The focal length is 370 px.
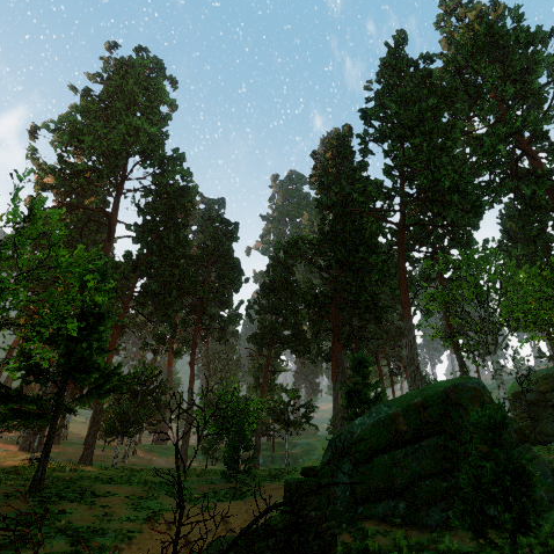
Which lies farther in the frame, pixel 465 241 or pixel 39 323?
pixel 465 241

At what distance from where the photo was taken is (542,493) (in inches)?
483

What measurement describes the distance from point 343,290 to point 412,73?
2725 centimetres

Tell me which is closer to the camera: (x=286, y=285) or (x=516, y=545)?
(x=516, y=545)

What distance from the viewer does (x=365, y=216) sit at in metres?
37.3

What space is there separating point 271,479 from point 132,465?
19727 millimetres

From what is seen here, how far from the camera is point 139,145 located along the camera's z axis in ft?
155

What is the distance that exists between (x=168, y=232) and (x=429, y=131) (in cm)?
2871

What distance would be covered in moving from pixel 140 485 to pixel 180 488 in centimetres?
2214

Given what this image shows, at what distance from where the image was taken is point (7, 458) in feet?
114

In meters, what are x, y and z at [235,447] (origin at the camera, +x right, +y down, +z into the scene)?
(-1.98, 8.73, 19.70)

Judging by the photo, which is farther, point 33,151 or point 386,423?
point 33,151

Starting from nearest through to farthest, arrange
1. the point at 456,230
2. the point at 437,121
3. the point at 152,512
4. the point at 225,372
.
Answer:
1. the point at 152,512
2. the point at 437,121
3. the point at 456,230
4. the point at 225,372

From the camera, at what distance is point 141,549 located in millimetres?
11966

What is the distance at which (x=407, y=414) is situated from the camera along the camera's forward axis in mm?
14015

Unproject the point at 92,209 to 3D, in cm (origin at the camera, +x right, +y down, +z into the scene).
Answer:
(-2138, -812, 4575)

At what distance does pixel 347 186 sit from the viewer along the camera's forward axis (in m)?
38.6

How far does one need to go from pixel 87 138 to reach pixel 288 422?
35.0m

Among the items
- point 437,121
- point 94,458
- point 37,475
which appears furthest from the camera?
point 94,458

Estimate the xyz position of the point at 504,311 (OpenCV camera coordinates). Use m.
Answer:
(12.47, 1.83, 19.13)

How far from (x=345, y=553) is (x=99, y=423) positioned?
100ft

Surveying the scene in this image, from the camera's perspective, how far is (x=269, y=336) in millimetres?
40150

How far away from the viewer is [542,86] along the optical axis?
120ft
